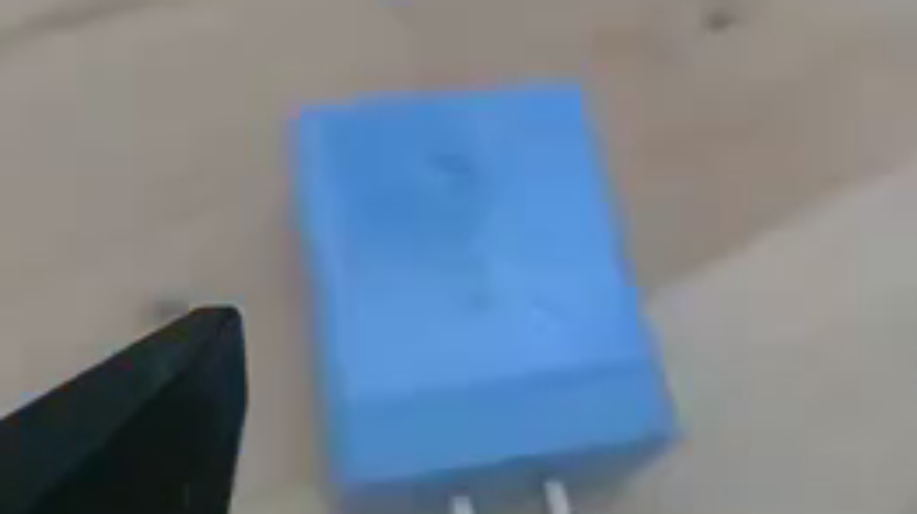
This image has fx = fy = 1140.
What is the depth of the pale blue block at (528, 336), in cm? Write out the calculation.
Physical size ≈ 4.6 cm
Opposite edges: (316, 363), (649, 322)
Size in pixels = √((649 - 316)² + (363 - 322)²) = 336 px
Depth = focal length · physical size / size in pixels = 1140 · 4.6 / 336 = 15.6 cm
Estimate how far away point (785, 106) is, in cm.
20.8
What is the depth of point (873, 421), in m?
0.181
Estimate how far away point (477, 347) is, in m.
0.157
